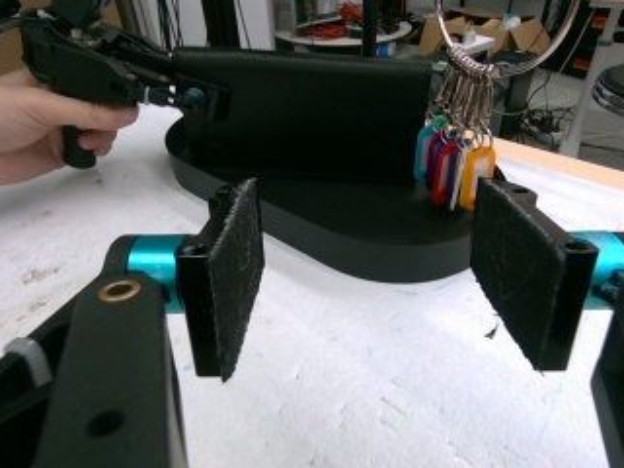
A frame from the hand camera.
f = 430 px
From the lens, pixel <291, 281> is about 26.1 centimetres away.
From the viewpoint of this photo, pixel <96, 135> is 33.7 centimetres away.
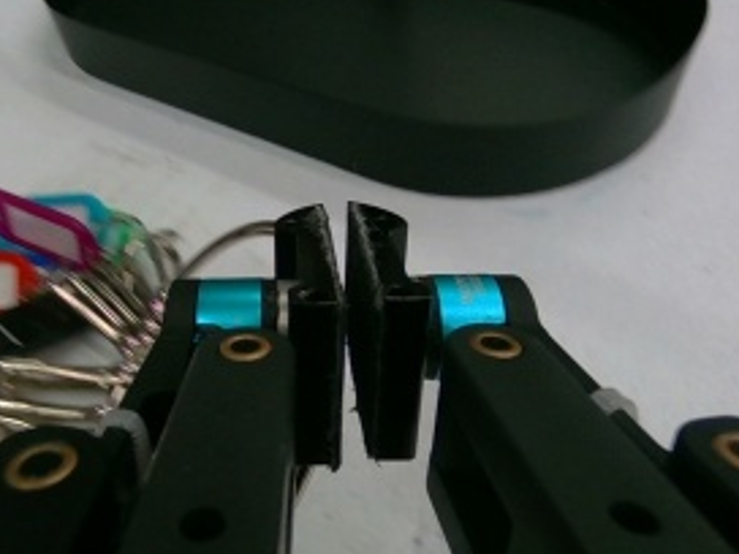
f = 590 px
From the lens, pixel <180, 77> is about 22.6 centimetres away.
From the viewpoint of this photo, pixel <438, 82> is 24.4 centimetres away.
